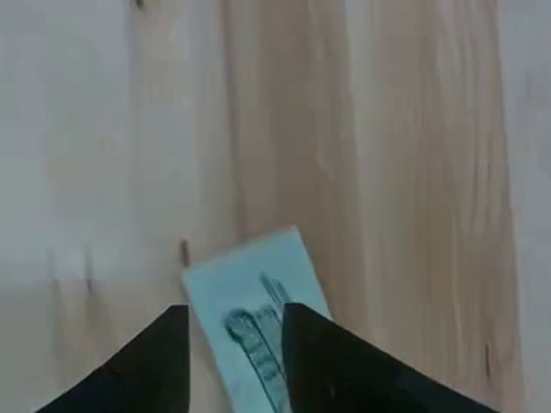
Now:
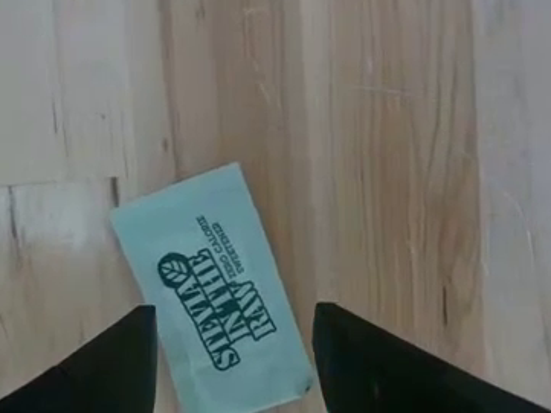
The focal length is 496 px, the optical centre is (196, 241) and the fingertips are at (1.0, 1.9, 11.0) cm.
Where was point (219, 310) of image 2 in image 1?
[281, 364]
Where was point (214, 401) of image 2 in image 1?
out of view
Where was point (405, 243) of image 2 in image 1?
[449, 302]
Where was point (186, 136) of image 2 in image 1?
[251, 204]
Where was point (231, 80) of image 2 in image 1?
[290, 153]
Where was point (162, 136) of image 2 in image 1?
[228, 202]
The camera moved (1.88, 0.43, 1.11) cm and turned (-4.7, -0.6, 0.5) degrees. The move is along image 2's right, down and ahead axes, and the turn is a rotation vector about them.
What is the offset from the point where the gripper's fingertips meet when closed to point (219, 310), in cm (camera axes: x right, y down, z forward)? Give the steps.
Same point in image 1: (281, 364)
Lens distortion: small
Corrected for the turn = (281, 364) rotated by (4.7, 0.6, -0.5) degrees = (286, 321)
Parallax in x = 286 - 219 = 67 px
Pixels from centre = 286 - 196 = 90 px
Depth = (focal length * move right - pixels from centre * move ahead) / parallax = (496 * 1.88 - 90 * 1.11) / 67 = (932.48 - 99.9) / 67 = 832.58 / 67 = 12.4 cm
Right of the camera = (x - centre x) * depth / focal length = (219 - 196) * 12.4 / 496 = 0.6 cm
Down from the camera = (y - centre y) * depth / focal length = (310 - 241) * 12.4 / 496 = 1.7 cm
Offset = (right, down, depth) - fingertips = (0.6, 1.7, 12.4) - (1.0, 1.9, 11.0) = (-0.4, -0.2, 1.4) cm
Between the fingers? maybe
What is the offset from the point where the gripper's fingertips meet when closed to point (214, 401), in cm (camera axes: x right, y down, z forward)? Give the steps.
Same point in image 1: out of view, so can't triangulate
Estimated depth ~ 12.8 cm
Right of the camera = (x - centre x) * depth / focal length = (214 - 196) * 12.8 / 496 = 0.5 cm
Down from the camera = (y - centre y) * depth / focal length = (401 - 241) * 12.8 / 496 = 4.1 cm
Offset = (right, down, depth) - fingertips = (0.5, 4.1, 12.8) - (1.0, 1.9, 11.0) = (-0.5, 2.2, 1.8) cm
Between the fingers? no
